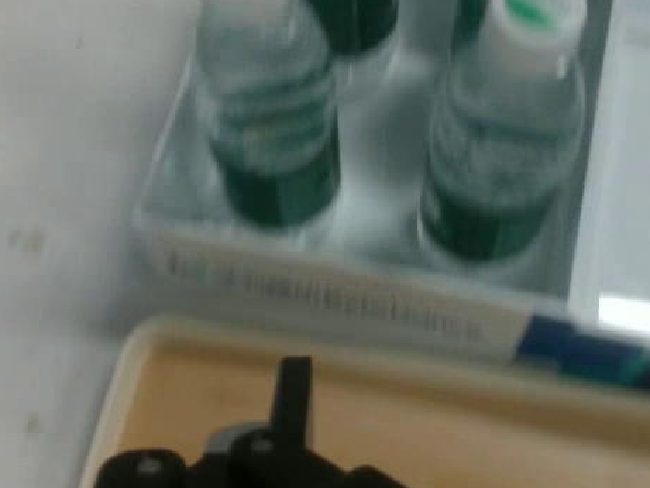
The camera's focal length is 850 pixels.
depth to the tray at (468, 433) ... 40.8 cm
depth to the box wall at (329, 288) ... 39.2 cm
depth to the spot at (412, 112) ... 48.5 cm
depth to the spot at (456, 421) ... 41.1 cm
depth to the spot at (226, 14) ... 29.9 cm
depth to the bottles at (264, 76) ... 32.3 cm
